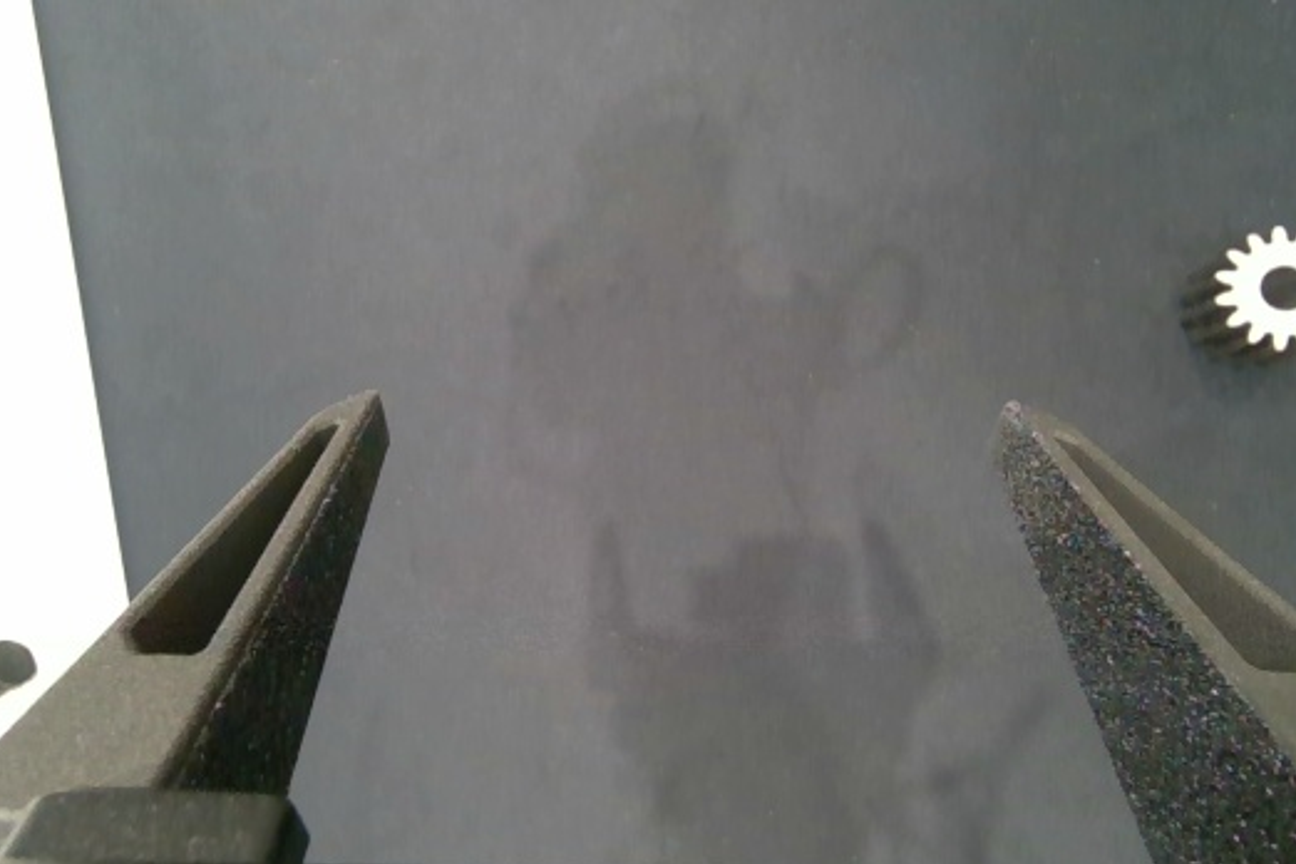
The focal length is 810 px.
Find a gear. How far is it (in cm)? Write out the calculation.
Position in the image: (1277, 324)
Edges: (1287, 234), (1287, 348)
Span in pixels = 348 − 234 = 114 px
Actual span ≈ 3.9 cm
Distance = focal length × actual span ÷ span in pixels = 810 × 3.9 ÷ 114 = 27.7 cm
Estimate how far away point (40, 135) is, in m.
0.38
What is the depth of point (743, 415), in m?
0.32
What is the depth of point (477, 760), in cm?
32.4
